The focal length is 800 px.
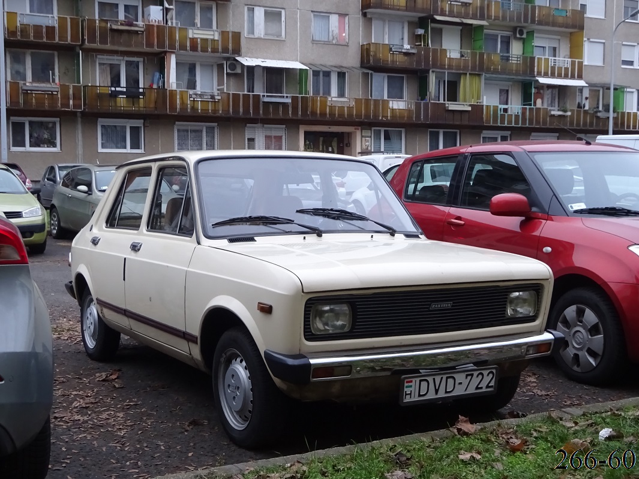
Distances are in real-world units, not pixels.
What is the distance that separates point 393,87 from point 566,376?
39568mm

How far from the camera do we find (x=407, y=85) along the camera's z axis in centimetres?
4500

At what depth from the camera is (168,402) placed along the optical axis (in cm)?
559

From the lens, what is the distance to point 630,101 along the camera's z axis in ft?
169

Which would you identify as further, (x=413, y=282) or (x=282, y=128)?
(x=282, y=128)

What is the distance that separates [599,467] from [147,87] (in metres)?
37.2

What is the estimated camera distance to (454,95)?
4582 centimetres

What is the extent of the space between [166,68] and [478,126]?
60.8 ft

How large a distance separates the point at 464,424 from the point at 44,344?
7.75 feet

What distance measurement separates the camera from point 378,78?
145ft

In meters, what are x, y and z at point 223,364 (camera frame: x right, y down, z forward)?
(-0.56, 0.73, 4.63)

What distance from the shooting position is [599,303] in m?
5.91

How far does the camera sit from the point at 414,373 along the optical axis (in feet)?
13.9

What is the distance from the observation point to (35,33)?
35.8m

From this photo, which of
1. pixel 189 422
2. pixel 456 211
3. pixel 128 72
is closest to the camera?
pixel 189 422

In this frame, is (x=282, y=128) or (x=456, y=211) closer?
(x=456, y=211)

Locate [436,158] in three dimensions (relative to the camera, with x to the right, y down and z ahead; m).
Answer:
(1.18, -0.82, 8.05)

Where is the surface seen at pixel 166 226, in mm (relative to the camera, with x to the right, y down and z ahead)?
(-1069, -88, 5562)

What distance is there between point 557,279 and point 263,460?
127 inches

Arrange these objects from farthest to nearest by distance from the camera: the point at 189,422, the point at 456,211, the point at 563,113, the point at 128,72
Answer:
the point at 563,113 > the point at 128,72 > the point at 456,211 > the point at 189,422

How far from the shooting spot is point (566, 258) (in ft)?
20.3

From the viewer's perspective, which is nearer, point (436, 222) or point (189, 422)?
point (189, 422)

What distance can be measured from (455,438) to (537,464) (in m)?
0.49
